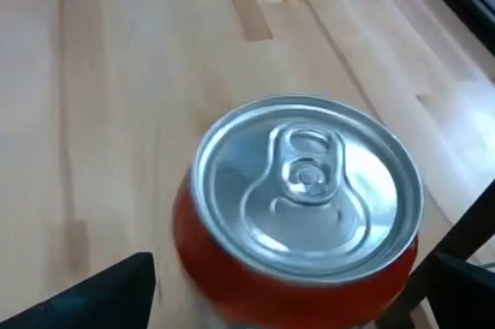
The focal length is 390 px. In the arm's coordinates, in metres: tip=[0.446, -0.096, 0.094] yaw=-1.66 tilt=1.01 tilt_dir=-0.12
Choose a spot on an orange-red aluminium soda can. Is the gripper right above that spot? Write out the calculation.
Orange-red aluminium soda can: pixel (297, 205)
Where the gripper would land: (300, 273)
Error right in the picture ≈ -0.004 m
Error up in the picture ≈ 0.002 m
Picture right, in the arm's axes = (cos(yaw), sin(yaw)) = (cos(-1.66), sin(-1.66)) = (-0.089, -0.996)
Picture up, in the arm's axes = (-sin(yaw), cos(yaw)) = (0.996, -0.089)
Move = error right × picture right + error up × picture up = -0.004 × (-0.089, -0.996) + 0.002 × (0.996, -0.089) = (0.002, 0.004) m
Target = tip + move = (0.446, -0.096) + (0.002, 0.004) = (0.448, -0.092) m
Length of the move = √(0.002² + 0.004²) = 0.004 m
Lined up (within 0.02 m)? 0.004 < 0.02, so yes
